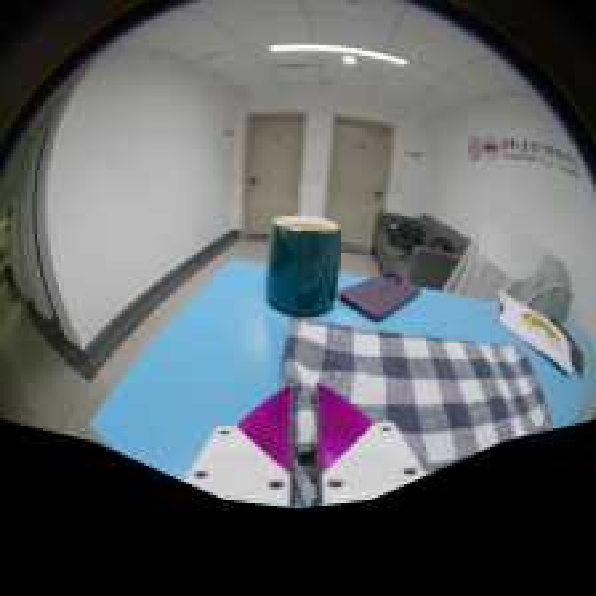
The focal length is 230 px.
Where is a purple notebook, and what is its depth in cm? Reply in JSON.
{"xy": [381, 296], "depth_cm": 36.0}
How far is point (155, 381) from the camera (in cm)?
19.2
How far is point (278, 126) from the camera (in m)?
2.918
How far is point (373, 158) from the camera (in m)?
2.954
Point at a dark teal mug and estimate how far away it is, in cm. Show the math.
Position in the image: (304, 262)
Opposite edges: (270, 266), (339, 266)
Apparent size = 339 - 270 = 69 px
Actual size ≈ 9.1 cm
Depth = focal length · actual size / apparent size = 230 · 9.1 / 69 = 30.3 cm
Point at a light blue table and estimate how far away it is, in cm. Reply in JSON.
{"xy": [200, 347], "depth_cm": 24.5}
